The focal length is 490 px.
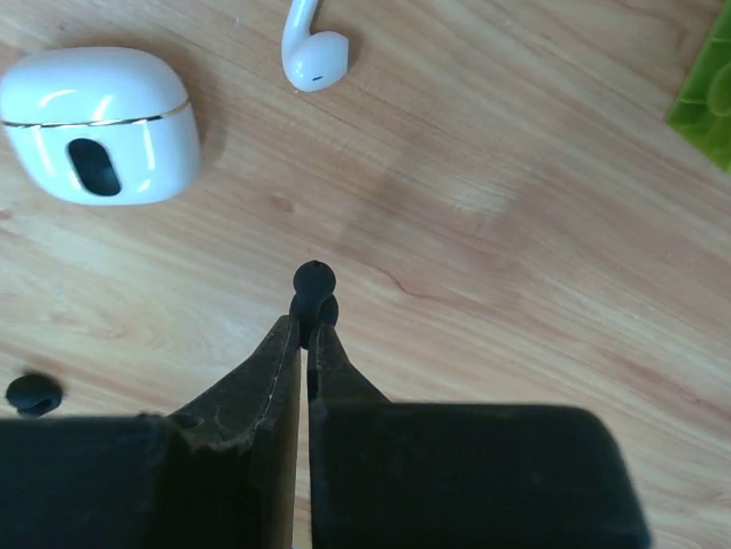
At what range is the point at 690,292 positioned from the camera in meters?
0.19

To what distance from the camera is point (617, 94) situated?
146mm

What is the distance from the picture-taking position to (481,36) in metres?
0.14

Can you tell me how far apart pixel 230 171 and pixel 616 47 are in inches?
4.65

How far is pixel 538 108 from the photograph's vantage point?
5.83 inches

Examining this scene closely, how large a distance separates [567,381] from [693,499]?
141mm

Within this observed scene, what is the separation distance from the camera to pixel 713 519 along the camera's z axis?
31.0cm

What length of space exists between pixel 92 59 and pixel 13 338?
154 millimetres

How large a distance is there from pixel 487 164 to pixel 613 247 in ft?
0.19

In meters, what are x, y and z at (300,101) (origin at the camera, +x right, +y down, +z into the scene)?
(-0.020, -0.052, 0.145)

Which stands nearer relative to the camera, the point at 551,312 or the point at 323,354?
the point at 323,354

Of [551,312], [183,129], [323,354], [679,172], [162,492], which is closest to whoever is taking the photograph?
[162,492]

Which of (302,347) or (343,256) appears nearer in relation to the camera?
(302,347)

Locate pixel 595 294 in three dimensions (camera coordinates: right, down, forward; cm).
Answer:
(8.7, 0.8, 19.5)

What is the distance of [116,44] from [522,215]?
0.14m

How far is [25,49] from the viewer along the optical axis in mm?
134

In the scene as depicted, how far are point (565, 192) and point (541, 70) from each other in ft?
0.14

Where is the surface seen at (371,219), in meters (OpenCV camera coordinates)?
(0.002, -0.019, 0.172)

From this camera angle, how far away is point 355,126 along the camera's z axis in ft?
0.49

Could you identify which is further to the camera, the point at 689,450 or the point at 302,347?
the point at 689,450

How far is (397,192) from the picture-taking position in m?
0.17

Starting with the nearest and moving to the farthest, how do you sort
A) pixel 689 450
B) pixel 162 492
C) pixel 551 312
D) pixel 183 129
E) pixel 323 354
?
pixel 162 492, pixel 323 354, pixel 183 129, pixel 551 312, pixel 689 450

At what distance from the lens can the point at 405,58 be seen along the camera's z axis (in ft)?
0.45
